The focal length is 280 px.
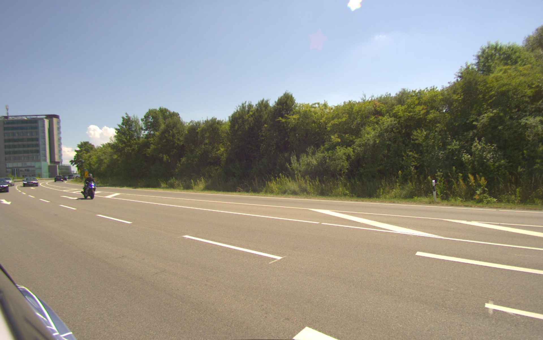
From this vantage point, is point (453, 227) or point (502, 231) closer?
point (502, 231)

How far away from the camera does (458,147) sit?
14.9 m

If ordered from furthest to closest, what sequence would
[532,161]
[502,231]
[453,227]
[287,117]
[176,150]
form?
[176,150] → [287,117] → [532,161] → [453,227] → [502,231]

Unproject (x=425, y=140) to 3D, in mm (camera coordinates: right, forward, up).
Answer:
(8933, 15928, 1582)

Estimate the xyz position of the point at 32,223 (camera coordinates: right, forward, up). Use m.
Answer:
(-7.58, 9.09, -1.72)

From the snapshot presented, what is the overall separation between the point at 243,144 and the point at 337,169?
9888 mm

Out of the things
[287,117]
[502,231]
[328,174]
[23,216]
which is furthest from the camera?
[287,117]

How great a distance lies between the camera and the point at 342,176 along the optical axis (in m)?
18.8

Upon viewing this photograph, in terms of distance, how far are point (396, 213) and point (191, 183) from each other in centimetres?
2316

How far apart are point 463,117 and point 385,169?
199 inches

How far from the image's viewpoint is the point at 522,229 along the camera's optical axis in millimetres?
6887

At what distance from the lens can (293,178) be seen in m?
21.5

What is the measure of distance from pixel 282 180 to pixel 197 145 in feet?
49.6

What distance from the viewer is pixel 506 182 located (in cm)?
1360

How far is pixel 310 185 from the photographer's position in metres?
19.5

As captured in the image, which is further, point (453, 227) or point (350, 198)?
point (350, 198)

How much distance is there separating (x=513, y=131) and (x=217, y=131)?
23.1 meters

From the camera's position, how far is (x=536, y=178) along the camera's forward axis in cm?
1305

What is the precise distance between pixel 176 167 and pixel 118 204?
19.3m

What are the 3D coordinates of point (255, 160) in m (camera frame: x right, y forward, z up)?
(-1.04, 25.52, 0.72)

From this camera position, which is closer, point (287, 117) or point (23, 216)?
point (23, 216)

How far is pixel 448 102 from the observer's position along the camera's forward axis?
16.4 m

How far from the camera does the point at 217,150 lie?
29.7 metres
